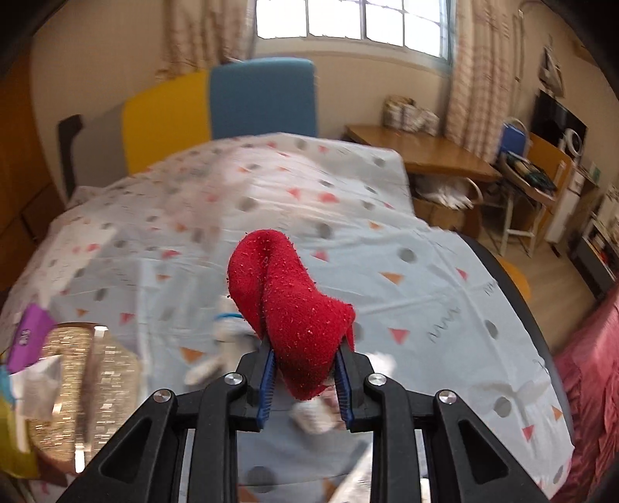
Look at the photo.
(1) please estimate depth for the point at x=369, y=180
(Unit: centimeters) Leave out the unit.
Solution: 57.5
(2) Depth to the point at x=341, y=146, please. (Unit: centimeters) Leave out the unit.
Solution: 57.7
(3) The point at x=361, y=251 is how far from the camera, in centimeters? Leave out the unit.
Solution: 37.5
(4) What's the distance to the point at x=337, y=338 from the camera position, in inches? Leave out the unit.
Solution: 3.7
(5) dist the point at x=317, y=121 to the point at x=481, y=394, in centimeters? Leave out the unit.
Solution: 88.4
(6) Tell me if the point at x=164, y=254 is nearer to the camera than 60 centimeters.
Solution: Yes.
